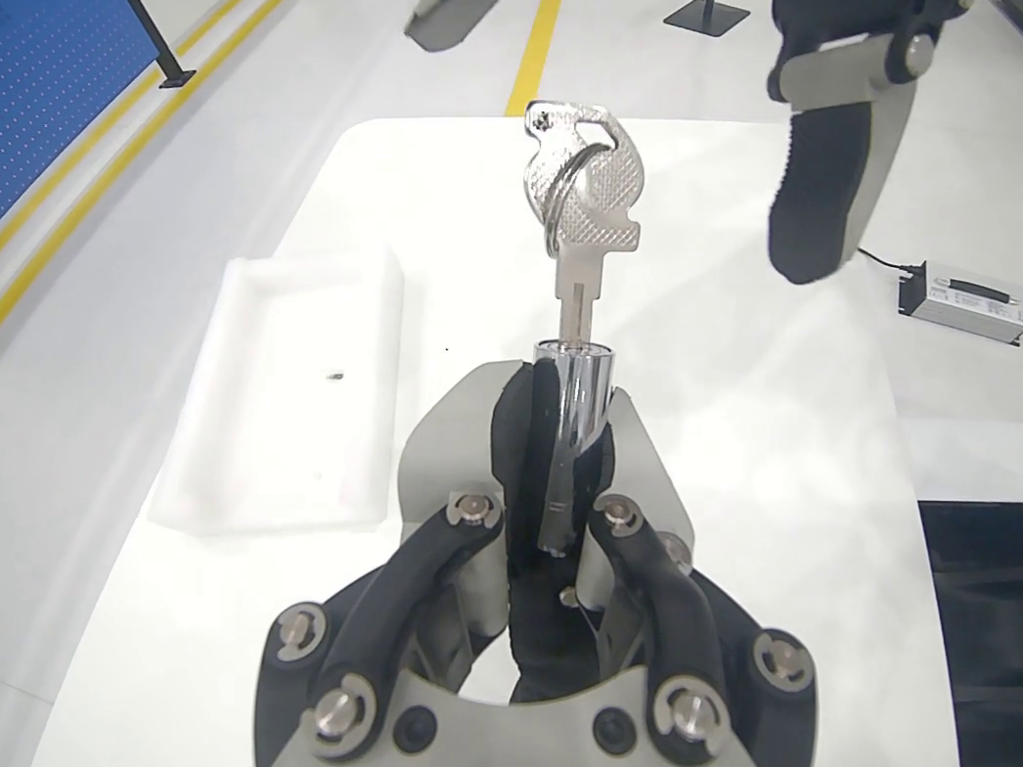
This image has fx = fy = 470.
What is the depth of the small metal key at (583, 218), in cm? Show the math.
Real size ≈ 4.9 cm
Opposite edges: (581, 345), (585, 106)
Size in the image = √((585 - 581)² + (345 - 106)²) = 239 px
Distance = focal length × real size / size in the image = 470 × 4.9 / 239 = 9.6 cm
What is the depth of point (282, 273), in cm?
44.4
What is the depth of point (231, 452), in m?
0.375
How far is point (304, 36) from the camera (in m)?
2.206
